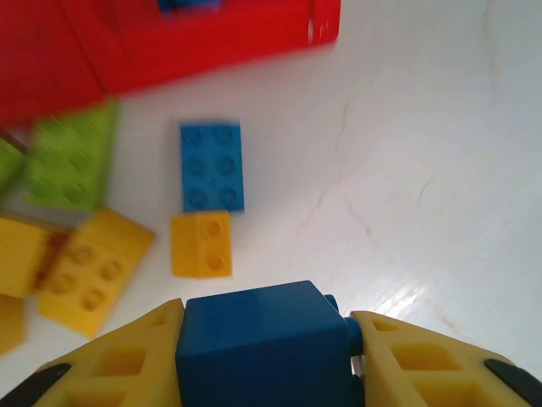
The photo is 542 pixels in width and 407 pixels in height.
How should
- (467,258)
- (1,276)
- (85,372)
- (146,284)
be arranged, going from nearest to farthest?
(85,372)
(1,276)
(146,284)
(467,258)

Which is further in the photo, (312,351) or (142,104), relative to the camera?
(142,104)

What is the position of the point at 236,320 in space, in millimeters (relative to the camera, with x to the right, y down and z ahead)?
(-8, 28, 79)

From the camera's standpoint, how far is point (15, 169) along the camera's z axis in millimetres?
164

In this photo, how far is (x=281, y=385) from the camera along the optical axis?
0.229ft

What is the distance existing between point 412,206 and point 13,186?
0.739 feet

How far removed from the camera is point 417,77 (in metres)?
0.212

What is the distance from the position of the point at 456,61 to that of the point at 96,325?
0.864 ft

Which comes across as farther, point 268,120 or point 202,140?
point 268,120

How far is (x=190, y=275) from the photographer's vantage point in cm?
16.3

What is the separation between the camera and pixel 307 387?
7.1cm

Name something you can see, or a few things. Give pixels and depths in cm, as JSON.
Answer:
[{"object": "red tray", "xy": [212, 42], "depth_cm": 15.8}, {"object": "longer blue lego", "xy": [212, 165], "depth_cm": 17.3}, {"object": "lime green lego", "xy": [72, 157], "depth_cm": 16.5}, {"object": "white table", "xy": [440, 170], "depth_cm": 21.0}, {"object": "small yellow lego", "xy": [201, 244], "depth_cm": 16.1}]

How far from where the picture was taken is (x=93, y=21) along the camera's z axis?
13.5cm

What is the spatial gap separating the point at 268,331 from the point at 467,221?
0.612 ft

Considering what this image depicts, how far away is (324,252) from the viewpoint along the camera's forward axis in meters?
0.197

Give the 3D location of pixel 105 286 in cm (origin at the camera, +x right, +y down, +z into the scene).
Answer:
(-8.2, 4.1, 16.3)

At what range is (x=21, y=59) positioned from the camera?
13.8cm

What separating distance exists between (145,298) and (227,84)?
0.131 m
